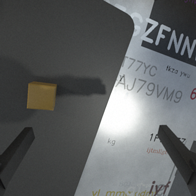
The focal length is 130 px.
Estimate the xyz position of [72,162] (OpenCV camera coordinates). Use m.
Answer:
(-0.034, 0.085, 0.175)

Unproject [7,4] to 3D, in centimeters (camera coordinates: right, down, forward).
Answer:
(-8.5, -8.8, 12.5)

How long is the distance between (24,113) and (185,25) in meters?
0.230

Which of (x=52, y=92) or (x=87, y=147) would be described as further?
(x=87, y=147)

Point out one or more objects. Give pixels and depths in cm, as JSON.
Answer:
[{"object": "cube", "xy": [41, 96], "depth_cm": 12.6}]

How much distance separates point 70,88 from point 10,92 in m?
0.062

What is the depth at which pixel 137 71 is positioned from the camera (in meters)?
0.172

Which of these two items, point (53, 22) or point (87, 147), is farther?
point (87, 147)

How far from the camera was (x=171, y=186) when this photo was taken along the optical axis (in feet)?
0.766

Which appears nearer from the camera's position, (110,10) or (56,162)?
(110,10)

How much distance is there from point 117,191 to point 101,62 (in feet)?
0.634

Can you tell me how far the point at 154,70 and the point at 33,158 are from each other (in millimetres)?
190

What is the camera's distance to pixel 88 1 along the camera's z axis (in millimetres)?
141

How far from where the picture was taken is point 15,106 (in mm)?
144

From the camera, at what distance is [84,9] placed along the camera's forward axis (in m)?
0.142

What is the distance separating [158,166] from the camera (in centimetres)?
21.6

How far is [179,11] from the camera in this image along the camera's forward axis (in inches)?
6.69

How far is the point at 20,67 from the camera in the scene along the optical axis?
13.8 cm
